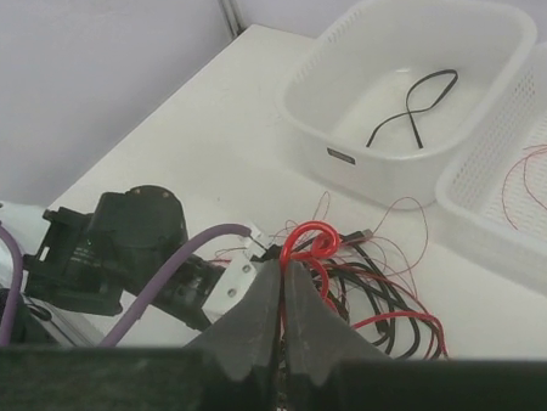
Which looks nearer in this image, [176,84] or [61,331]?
[61,331]

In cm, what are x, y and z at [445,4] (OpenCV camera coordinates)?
(26.8, -31.4, 73.6)

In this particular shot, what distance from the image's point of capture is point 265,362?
0.235 feet

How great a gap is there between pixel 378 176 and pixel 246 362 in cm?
57.6

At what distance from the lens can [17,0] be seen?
772mm

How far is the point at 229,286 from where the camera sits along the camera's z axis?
36.1cm

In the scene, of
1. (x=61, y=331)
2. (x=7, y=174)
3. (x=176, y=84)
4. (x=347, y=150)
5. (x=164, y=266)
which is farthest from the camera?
(x=176, y=84)

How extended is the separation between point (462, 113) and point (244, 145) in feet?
1.219

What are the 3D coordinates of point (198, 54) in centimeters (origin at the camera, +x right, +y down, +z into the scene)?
(-17.0, -34.4, 109.1)

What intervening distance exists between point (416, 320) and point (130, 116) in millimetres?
727

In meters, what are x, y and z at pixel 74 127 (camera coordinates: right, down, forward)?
(-0.384, -0.151, 0.925)

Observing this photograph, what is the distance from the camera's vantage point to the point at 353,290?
0.629 meters

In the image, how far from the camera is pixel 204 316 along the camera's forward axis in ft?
1.279

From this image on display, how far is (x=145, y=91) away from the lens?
1018 mm

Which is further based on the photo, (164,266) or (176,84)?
(176,84)

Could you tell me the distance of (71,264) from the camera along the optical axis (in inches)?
15.14

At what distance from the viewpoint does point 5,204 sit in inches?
15.46

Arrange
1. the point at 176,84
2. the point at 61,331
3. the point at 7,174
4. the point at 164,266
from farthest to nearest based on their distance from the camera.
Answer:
the point at 176,84 → the point at 7,174 → the point at 61,331 → the point at 164,266

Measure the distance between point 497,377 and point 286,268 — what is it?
3.91 inches

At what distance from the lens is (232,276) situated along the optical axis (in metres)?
0.361

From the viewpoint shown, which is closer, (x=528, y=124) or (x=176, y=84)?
(x=528, y=124)

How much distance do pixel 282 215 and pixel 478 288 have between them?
11.75 inches

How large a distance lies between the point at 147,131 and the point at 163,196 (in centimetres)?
62.8
